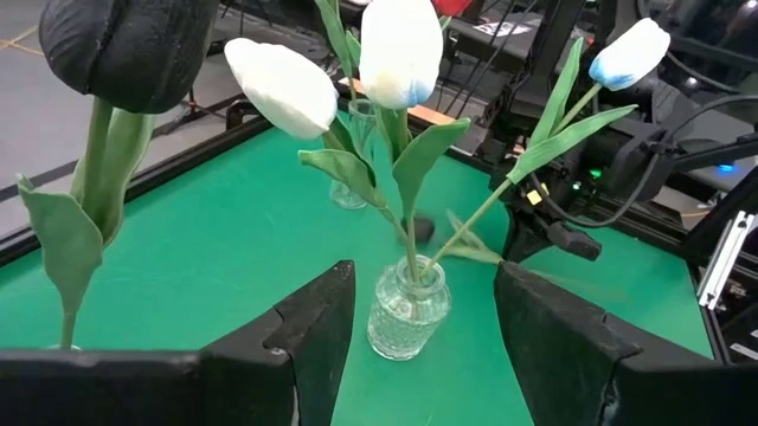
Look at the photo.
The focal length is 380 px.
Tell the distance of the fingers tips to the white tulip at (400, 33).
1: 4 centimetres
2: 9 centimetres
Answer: 2: 9 centimetres
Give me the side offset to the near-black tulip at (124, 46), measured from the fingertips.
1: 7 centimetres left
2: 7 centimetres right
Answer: 1: 7 centimetres left
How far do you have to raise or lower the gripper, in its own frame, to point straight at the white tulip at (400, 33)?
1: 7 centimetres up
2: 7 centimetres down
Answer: 1: 7 centimetres up
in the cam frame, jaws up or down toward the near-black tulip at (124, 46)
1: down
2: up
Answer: 2: up
